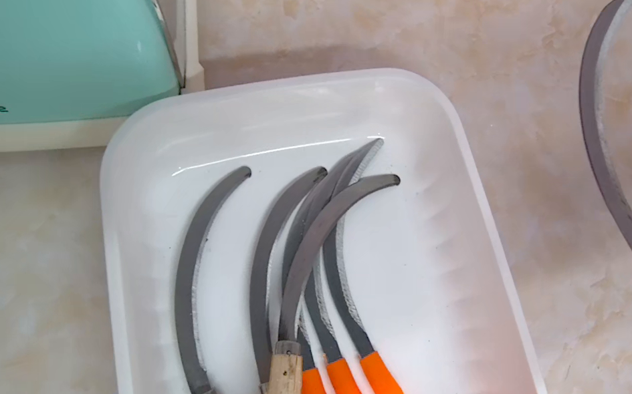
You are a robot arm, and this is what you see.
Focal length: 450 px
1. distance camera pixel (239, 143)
35.1 centimeters
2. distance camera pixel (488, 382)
32.6 centimeters
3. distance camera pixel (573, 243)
39.1 centimeters
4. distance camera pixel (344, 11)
42.3 centimeters
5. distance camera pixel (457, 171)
33.0 centimeters
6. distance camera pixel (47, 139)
32.6 centimeters
